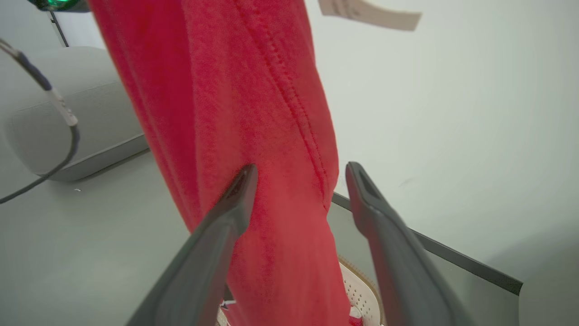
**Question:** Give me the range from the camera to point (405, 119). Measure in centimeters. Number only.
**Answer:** 46.0

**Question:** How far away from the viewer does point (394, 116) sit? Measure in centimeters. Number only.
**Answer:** 47.1

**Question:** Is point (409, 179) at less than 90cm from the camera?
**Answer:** Yep.

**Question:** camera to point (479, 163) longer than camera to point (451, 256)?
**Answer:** Nope.

